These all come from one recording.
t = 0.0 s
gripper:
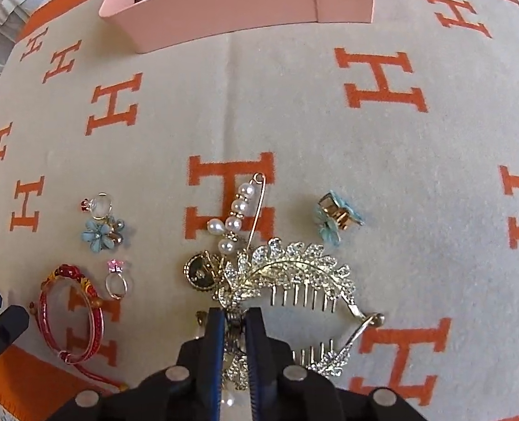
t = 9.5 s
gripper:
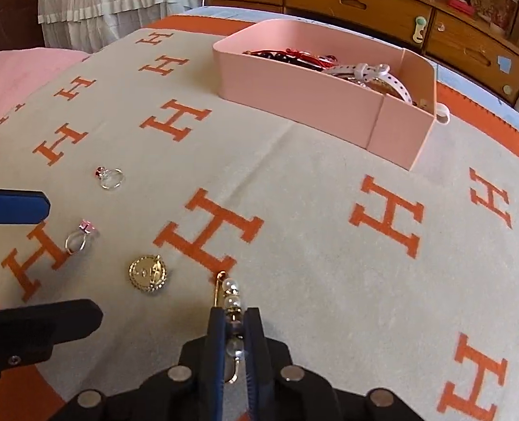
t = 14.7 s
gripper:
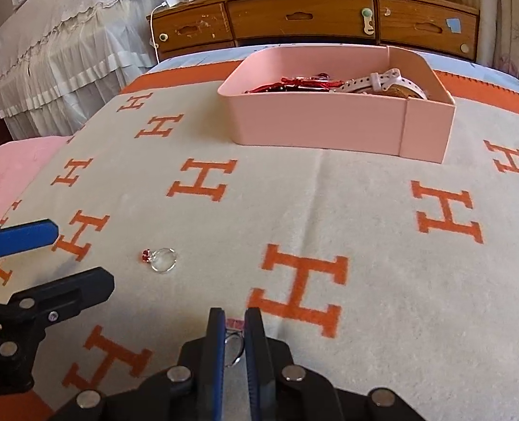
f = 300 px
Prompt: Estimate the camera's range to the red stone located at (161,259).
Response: ~17.0 cm

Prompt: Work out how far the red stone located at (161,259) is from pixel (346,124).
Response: ~15.5 cm

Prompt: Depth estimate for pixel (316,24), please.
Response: ~81.0 cm

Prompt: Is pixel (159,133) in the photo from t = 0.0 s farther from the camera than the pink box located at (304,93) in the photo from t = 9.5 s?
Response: No

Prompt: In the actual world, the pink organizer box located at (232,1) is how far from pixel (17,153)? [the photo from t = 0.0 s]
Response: ~22.5 cm

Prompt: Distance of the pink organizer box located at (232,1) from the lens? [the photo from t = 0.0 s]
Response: ~14.5 cm

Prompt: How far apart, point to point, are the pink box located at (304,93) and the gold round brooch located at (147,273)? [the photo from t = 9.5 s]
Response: ~15.8 cm

